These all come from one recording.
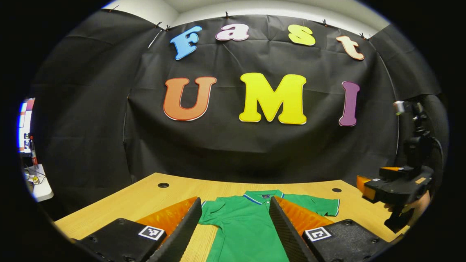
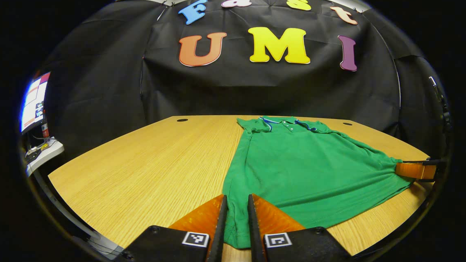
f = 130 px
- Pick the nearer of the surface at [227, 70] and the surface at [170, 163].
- the surface at [170, 163]
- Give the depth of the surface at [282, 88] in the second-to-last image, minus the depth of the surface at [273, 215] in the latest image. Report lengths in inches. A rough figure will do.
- 20 inches
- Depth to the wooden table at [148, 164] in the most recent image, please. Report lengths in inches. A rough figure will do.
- 9 inches
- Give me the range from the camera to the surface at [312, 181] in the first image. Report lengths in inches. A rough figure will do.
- 24 inches
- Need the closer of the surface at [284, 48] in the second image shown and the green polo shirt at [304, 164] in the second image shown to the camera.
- the green polo shirt at [304, 164] in the second image shown
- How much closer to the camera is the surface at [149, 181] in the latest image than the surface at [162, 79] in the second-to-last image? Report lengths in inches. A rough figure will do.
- 19 inches
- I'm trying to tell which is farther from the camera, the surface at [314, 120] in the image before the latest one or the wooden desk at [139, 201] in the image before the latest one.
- the surface at [314, 120] in the image before the latest one
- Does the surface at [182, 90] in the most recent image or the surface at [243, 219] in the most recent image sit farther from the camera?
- the surface at [182, 90] in the most recent image
